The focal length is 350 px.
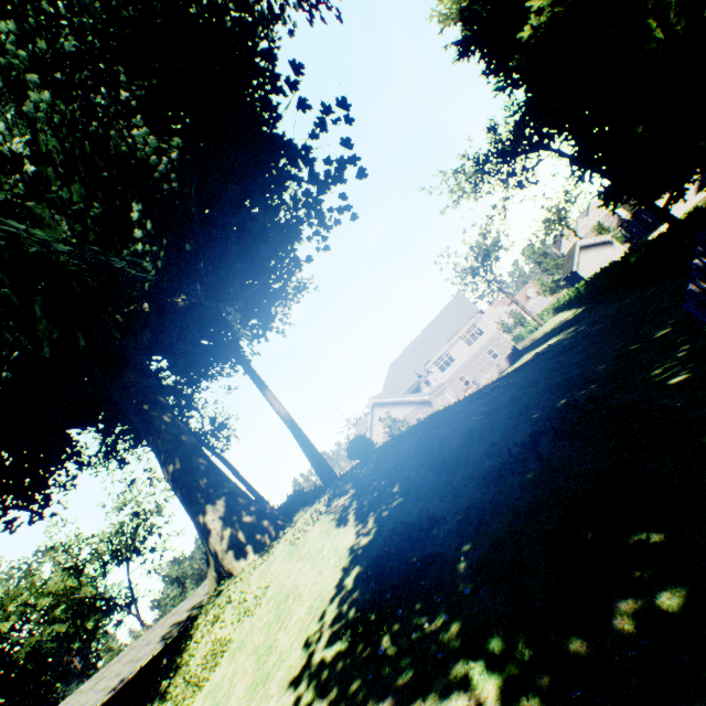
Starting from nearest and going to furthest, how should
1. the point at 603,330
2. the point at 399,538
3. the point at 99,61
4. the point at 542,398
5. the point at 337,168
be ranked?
the point at 399,538 → the point at 542,398 → the point at 99,61 → the point at 337,168 → the point at 603,330

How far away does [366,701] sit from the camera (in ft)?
12.8

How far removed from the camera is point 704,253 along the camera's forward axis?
6.23 m

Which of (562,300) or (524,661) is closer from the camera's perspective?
(524,661)

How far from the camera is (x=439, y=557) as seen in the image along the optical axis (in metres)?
5.53

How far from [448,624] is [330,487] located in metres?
11.3

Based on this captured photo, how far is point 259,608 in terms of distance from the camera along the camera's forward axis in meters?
9.09

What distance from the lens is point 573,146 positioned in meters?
23.4

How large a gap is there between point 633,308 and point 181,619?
48.0m

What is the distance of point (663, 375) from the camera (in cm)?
588

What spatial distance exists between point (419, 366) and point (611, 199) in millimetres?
27688

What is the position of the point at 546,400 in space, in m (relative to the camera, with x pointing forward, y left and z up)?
(8.82, -4.84, -1.20)

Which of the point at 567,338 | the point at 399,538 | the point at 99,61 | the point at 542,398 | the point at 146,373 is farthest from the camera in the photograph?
the point at 567,338

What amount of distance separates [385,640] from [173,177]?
54.1 ft

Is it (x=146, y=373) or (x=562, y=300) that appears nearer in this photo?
(x=146, y=373)

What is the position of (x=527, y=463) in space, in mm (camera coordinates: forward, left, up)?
(6289, -3115, -1975)

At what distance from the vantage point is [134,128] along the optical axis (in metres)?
17.4

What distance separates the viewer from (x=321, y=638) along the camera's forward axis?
237 inches

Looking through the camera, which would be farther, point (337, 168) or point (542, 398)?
point (337, 168)

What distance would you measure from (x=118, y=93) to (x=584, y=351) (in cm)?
1970

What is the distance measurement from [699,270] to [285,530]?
13.8 metres

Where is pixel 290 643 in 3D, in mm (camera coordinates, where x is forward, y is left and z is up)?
(6754, 1192, -5561)

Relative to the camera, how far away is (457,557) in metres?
5.15
